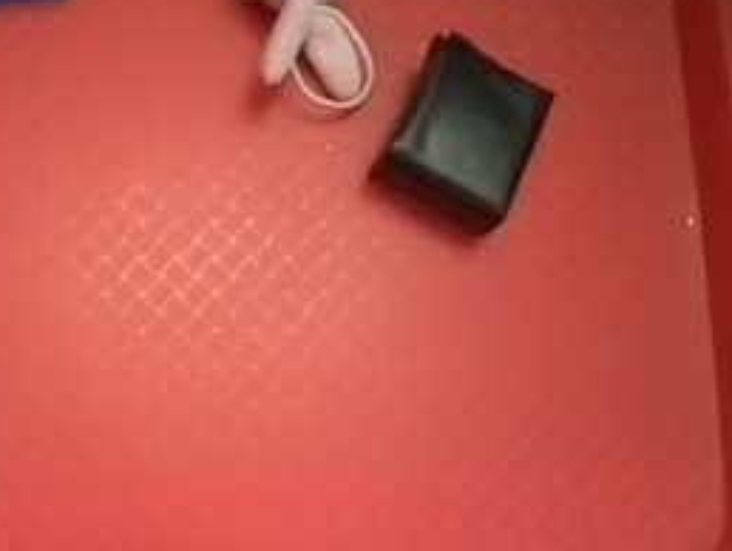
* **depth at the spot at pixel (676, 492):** 32.0 cm
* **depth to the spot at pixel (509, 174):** 31.5 cm
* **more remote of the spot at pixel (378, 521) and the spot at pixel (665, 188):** the spot at pixel (665, 188)
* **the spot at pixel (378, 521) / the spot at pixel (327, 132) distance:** 12.6 cm
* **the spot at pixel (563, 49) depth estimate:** 34.3 cm
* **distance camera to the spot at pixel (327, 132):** 31.8 cm
